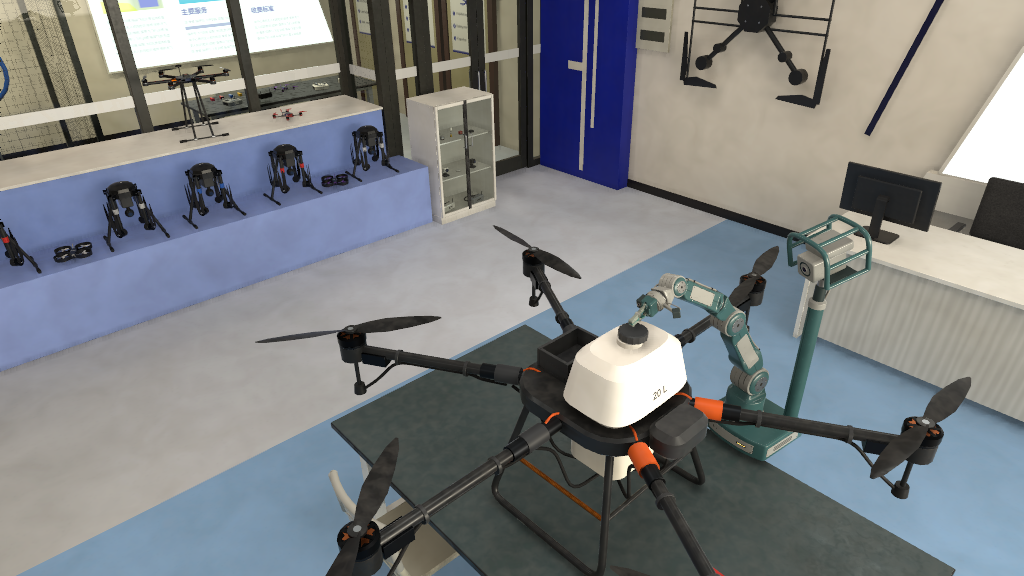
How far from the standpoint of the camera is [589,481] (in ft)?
7.414

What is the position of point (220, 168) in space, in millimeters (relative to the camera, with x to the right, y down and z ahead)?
(-2355, -966, 5403)

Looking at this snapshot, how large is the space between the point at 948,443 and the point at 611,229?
128.82 inches

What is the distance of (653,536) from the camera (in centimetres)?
226.7

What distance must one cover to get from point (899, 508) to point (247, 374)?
3.822 m

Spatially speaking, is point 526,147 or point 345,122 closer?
point 345,122

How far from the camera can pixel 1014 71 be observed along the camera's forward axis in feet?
14.247

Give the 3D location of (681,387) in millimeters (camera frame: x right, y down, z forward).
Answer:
(535, 314, 2109)

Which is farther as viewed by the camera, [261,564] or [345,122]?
[345,122]

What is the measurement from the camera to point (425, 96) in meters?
6.180

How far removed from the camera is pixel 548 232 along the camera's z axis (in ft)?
20.380

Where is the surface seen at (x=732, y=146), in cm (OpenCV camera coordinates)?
(201.5, -129.3, 611.1)

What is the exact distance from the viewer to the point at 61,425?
394.9cm

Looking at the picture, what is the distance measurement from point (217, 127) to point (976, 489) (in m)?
5.875

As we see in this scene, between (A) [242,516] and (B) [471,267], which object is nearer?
(A) [242,516]

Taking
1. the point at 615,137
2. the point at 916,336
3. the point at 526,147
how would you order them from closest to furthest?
1. the point at 916,336
2. the point at 615,137
3. the point at 526,147

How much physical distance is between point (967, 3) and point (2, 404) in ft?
22.042

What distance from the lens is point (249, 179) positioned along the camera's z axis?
18.359 feet

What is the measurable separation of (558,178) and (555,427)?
223.73 inches

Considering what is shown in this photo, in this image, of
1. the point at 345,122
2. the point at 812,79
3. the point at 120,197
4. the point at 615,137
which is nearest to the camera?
the point at 120,197

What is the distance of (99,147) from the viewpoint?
5235mm

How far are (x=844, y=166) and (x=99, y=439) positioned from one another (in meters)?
5.618

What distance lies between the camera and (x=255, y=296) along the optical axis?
5.257 metres
